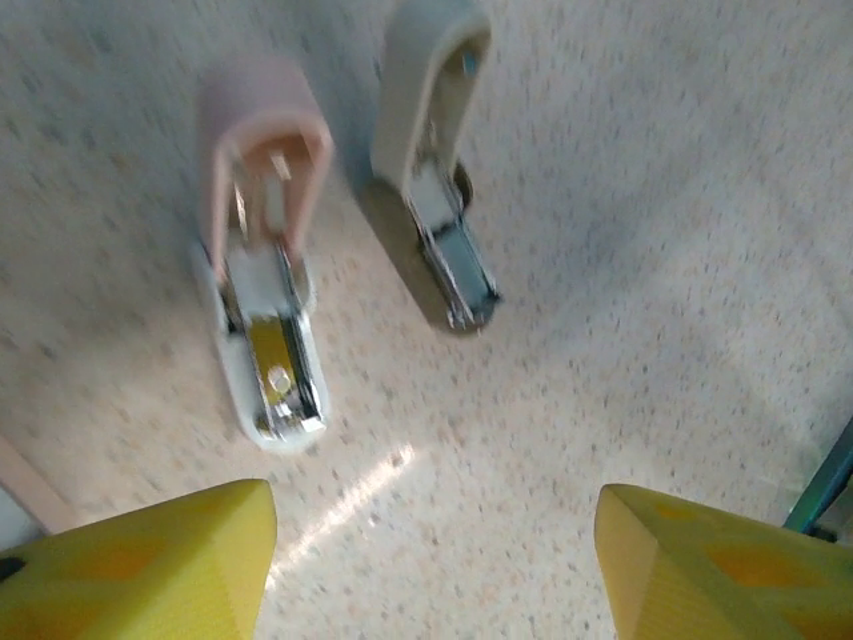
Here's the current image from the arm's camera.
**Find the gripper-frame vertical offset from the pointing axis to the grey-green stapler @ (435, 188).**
up 3.5 cm

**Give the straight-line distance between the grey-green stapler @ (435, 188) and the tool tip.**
10.3 cm

